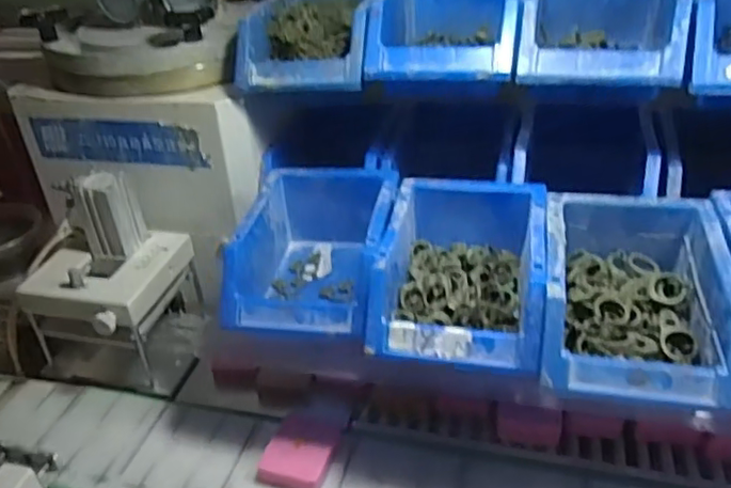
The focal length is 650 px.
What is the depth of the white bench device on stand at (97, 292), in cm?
66.7
